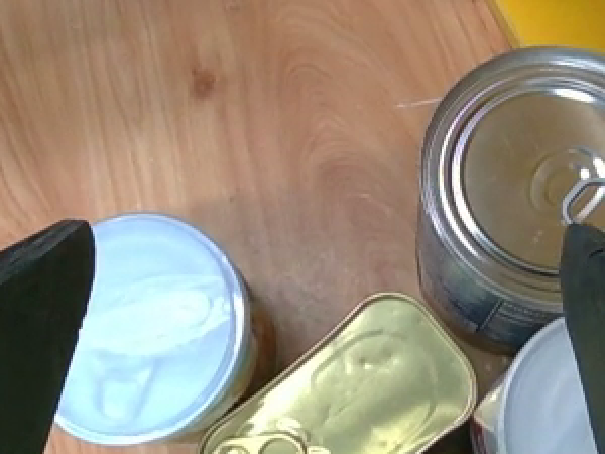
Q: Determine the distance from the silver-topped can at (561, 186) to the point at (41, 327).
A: 16.1 cm
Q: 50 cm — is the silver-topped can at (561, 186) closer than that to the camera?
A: Yes
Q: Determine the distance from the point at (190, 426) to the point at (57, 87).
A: 20.3 cm
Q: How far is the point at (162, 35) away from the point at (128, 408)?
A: 20.1 cm
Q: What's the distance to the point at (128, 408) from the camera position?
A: 26.0 cm
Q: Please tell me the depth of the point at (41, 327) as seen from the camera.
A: 13.3 cm
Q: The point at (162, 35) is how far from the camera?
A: 39.0 cm
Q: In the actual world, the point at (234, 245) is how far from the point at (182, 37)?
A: 11.1 cm
